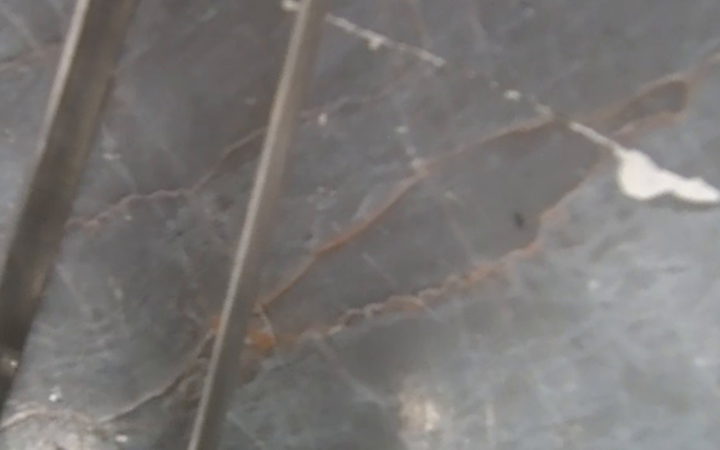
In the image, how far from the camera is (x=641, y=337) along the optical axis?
3.86 inches

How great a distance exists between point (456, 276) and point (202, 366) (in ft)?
0.135

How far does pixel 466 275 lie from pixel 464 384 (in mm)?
16

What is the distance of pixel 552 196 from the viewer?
92 mm

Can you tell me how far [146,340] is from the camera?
0.082 meters

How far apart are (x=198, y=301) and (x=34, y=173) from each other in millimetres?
31

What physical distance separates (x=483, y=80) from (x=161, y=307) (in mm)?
56

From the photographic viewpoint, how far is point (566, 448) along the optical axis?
98 mm

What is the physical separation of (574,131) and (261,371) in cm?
5.6

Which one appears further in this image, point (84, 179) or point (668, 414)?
point (668, 414)

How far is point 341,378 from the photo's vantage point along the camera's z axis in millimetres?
89

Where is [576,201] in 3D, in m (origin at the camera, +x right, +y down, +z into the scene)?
(0.030, -0.003, 0.093)

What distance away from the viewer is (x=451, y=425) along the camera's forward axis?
94 millimetres

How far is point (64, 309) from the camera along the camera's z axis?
0.259 ft

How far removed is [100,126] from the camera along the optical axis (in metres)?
0.077

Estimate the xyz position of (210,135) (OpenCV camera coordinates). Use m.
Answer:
(-0.022, -0.012, 0.081)

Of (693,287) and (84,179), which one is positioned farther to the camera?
(693,287)

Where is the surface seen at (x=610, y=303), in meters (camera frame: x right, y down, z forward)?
(0.036, 0.012, 0.096)

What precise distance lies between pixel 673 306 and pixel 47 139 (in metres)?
0.097

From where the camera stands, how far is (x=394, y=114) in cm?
8.6
